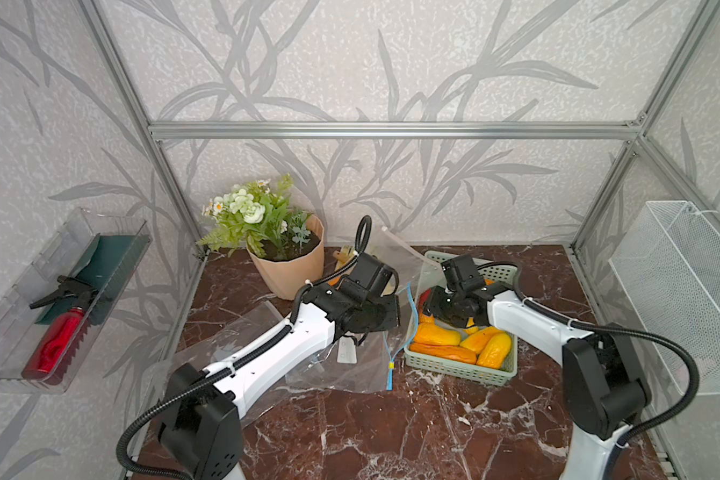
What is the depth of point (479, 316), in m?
0.718
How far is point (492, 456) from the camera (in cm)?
83.6
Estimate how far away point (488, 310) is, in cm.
68.8
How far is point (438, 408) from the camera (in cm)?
90.5
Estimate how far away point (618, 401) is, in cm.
51.2
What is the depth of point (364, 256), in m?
0.643
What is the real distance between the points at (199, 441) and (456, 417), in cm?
60.0
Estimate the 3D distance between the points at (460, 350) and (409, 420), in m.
0.204
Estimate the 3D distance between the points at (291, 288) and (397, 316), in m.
0.397
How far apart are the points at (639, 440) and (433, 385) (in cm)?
45.1
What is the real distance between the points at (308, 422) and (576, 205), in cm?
96.1
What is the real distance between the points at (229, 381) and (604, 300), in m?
1.087
